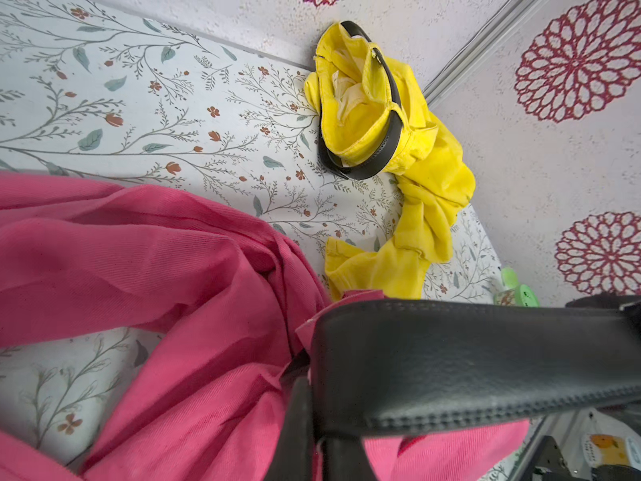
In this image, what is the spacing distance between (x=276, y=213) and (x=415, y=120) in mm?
273

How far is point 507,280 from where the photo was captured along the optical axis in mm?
571

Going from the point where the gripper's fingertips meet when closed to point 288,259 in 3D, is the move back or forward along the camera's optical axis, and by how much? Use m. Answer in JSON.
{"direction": "forward", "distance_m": 0.157}

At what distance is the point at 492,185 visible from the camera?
0.68 m

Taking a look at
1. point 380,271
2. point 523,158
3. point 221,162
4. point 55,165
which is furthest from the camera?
point 523,158

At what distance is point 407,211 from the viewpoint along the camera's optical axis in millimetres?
472

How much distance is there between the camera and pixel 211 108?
1.155 ft

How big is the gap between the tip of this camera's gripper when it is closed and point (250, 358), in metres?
0.14

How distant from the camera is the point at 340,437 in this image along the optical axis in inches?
2.59

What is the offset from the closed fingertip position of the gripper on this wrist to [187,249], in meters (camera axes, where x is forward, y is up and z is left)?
(0.107, 0.043, 0.100)

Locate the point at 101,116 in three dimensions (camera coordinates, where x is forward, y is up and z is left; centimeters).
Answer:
(27.8, 12.1, 22.7)

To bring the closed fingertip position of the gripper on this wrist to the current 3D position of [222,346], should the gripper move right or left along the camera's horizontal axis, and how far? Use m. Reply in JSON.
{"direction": "left", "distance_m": 0.076}

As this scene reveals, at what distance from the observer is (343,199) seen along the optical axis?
0.41m

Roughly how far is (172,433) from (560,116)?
793mm

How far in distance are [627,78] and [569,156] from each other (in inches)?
5.36

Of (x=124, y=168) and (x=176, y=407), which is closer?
(x=176, y=407)

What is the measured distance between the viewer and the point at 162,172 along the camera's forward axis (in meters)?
0.29

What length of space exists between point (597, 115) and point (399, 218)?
0.44 m

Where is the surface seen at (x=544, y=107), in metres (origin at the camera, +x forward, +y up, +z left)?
(0.575, 0.268, -0.482)

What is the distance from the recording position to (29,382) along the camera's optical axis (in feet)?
0.61

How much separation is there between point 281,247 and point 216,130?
185 millimetres

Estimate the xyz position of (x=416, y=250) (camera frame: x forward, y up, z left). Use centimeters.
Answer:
(42.7, -1.4, -15.1)

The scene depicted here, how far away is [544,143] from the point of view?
586mm

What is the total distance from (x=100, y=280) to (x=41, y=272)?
0.03 meters

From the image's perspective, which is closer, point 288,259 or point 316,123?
point 288,259

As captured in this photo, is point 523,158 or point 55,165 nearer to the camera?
point 55,165

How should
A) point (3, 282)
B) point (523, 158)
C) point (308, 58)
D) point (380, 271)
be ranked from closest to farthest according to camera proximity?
1. point (3, 282)
2. point (380, 271)
3. point (308, 58)
4. point (523, 158)
